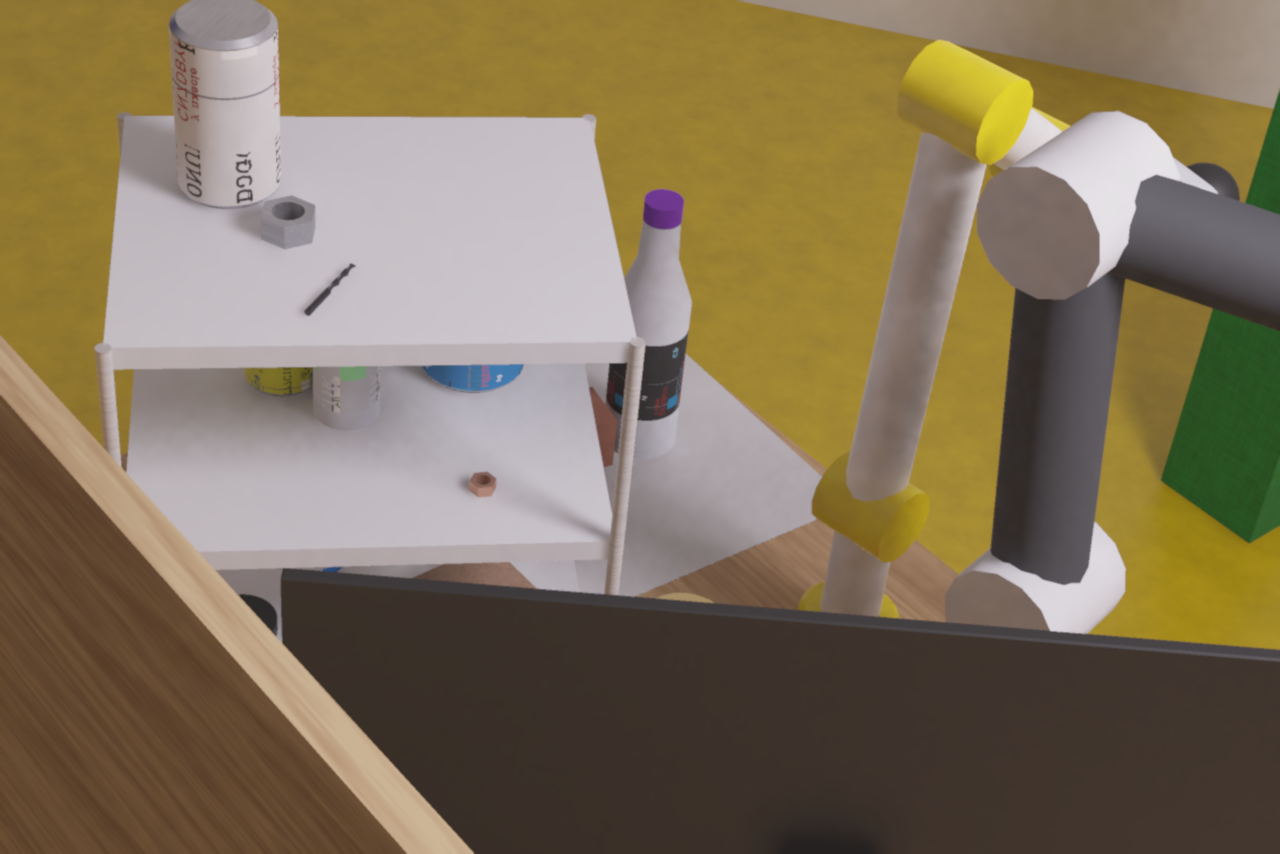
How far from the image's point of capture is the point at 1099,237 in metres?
1.228

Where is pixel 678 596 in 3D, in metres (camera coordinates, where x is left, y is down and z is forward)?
(-0.026, 0.115, 1.492)

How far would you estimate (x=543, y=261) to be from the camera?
1.400m

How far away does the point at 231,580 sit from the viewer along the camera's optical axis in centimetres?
162.0

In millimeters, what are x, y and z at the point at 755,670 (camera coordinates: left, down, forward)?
(-54, 114, 1035)

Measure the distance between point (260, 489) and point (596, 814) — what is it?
447mm

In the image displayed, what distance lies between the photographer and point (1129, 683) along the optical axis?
3.389ft

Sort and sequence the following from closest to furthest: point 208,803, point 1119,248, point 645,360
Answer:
point 208,803 < point 1119,248 < point 645,360

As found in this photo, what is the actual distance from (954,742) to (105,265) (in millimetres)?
2351

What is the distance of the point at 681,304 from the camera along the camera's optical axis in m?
1.712

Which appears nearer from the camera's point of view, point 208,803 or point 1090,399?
point 208,803

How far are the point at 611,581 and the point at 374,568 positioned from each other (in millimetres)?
255

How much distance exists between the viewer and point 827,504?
1550 mm

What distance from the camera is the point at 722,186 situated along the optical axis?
3492 mm

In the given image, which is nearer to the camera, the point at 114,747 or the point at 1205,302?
the point at 114,747

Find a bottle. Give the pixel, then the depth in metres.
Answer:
(657, 325), 1.709 metres

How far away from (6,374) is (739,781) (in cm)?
39.9

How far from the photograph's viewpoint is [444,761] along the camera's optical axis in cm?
108.0
